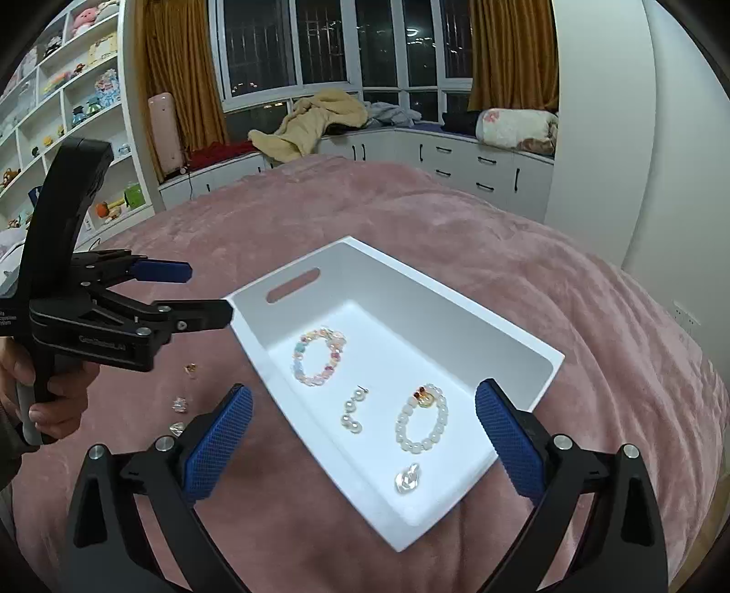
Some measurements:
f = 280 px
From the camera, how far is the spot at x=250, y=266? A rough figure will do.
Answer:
Looks like 19 inches.
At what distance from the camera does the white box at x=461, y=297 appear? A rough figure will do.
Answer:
Its depth is about 10 inches.
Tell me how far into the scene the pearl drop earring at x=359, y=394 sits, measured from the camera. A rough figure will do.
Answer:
12 inches, roughly.
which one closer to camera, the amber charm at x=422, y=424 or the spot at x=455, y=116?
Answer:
Pretty sure it's the amber charm at x=422, y=424.
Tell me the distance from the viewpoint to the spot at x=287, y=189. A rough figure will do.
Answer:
That's 26 inches.
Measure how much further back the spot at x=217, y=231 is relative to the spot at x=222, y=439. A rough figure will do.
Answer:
About 19 inches further away.
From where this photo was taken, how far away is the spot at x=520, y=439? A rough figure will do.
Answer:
Approximately 3 inches.
